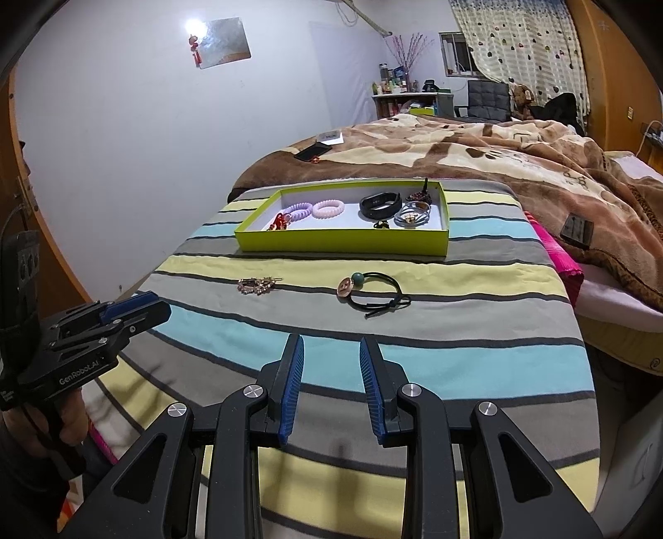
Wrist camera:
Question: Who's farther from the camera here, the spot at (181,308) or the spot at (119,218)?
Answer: the spot at (119,218)

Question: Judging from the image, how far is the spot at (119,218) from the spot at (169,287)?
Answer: roughly 130.6 centimeters

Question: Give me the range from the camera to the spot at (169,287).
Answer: roughly 32.3 centimeters

